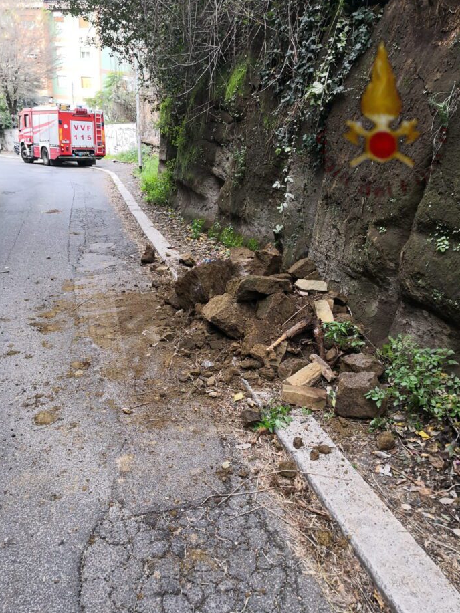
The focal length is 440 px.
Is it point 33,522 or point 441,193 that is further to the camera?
point 441,193

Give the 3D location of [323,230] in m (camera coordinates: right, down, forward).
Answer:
(1.10, -0.88, 5.19)

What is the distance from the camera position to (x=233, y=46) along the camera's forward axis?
8008 millimetres

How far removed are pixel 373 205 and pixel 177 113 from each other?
8.67 m

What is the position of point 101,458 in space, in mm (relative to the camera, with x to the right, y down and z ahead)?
(-879, 1042, 3061)

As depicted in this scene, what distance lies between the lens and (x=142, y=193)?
1543cm

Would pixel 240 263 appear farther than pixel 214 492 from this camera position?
Yes

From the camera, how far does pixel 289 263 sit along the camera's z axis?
593 cm

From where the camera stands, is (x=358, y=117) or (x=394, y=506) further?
(x=358, y=117)

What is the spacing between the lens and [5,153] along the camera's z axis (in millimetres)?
42200

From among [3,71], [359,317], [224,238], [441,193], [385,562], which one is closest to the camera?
[385,562]

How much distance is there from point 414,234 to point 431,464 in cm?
181

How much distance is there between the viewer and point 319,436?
10.5 feet

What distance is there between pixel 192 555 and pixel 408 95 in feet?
13.0

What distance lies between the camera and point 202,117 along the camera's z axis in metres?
9.78

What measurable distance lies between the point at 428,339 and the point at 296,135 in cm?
350

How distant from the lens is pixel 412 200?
3.82 m

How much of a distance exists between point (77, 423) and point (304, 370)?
1889 mm

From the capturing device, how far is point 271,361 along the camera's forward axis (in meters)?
4.07

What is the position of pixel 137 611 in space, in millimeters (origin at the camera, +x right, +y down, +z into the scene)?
(-429, 1415, 2064)

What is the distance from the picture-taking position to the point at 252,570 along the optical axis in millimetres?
2283

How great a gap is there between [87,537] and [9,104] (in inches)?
2026

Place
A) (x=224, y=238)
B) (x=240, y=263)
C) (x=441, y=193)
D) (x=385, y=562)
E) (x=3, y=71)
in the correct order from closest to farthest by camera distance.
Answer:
(x=385, y=562), (x=441, y=193), (x=240, y=263), (x=224, y=238), (x=3, y=71)
